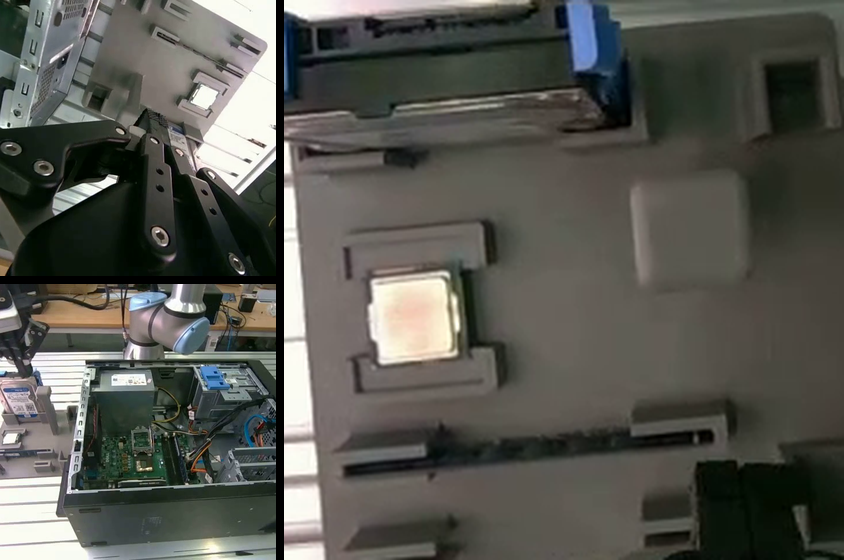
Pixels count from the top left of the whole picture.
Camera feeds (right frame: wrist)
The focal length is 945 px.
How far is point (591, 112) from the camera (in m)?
0.281
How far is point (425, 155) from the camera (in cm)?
36.6
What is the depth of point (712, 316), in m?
0.367
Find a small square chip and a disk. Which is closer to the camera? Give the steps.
Small square chip: at (415, 314), depth ~ 35.2 cm
Disk: at (392, 74), depth ~ 22.2 cm
Comparison: 22.2 < 35.2
Closer: disk
